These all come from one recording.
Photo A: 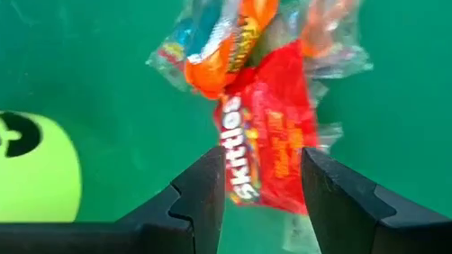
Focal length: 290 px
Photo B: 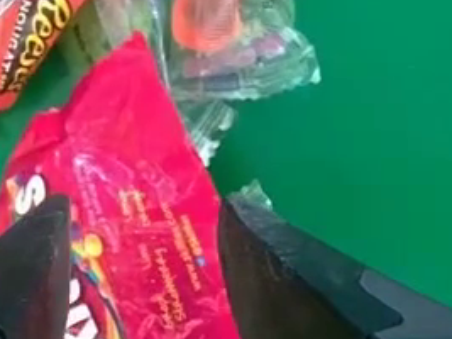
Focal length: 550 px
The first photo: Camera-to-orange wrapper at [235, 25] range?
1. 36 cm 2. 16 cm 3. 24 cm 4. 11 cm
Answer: 2
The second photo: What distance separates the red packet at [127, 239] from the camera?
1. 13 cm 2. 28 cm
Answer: 1
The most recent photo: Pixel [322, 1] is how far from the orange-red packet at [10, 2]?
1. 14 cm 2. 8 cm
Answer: 2
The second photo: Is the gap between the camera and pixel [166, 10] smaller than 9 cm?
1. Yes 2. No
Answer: 2
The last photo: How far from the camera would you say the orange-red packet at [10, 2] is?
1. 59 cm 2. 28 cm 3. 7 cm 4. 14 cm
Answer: 4
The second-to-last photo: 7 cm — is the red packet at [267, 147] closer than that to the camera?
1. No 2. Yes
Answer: 1
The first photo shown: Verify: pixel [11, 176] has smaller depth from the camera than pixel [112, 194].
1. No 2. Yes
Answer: 2
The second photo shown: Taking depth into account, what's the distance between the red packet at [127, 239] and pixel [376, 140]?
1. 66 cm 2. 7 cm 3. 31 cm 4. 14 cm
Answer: 2
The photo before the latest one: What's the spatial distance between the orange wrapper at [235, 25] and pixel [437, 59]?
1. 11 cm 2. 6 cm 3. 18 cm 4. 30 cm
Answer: 1
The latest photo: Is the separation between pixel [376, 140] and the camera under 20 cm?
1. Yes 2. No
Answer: 1
